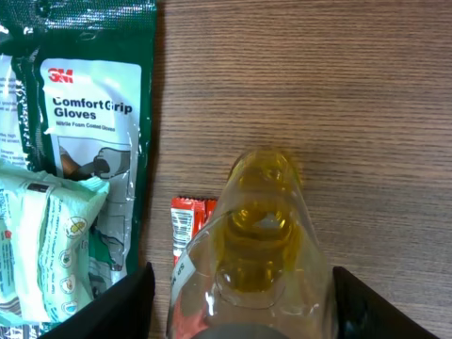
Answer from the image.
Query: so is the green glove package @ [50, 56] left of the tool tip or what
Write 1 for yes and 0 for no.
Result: 1
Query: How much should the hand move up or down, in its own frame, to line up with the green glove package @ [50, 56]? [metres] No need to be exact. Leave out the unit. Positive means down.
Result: -0.06
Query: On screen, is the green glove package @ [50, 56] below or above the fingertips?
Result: above
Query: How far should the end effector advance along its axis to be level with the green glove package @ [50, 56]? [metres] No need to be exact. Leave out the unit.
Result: 0.12
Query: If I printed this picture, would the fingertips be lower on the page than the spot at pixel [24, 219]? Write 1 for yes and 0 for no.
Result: 1
